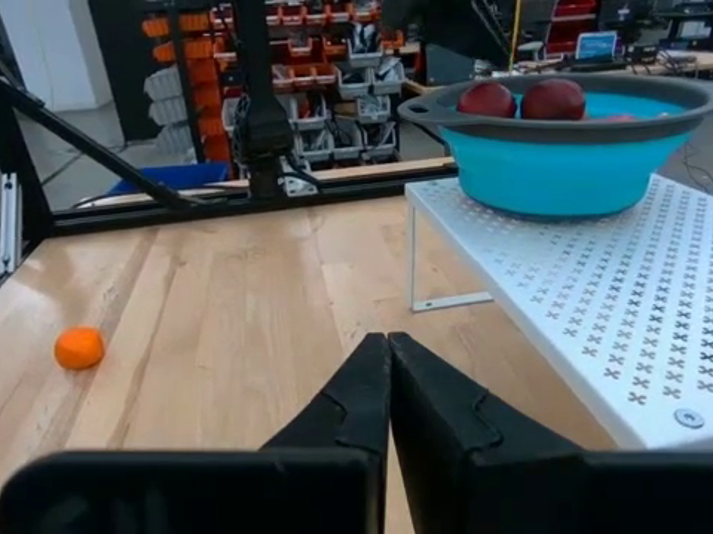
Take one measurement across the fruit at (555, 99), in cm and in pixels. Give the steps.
Real size ≈ 4.5 cm
Opposite edges: (522, 99), (584, 99)
Size in pixels = 584 - 522 = 62 px
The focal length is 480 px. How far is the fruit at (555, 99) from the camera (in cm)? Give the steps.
Depth = focal length · real size / size in pixels = 480 · 4.5 / 62 = 34.8 cm
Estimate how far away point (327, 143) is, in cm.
244.7
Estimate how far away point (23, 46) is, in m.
4.78
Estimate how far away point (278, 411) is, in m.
0.40
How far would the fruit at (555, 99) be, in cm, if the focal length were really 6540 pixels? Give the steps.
Depth = focal length · real size / size in pixels = 6540 · 4.5 / 62 = 474.7 cm
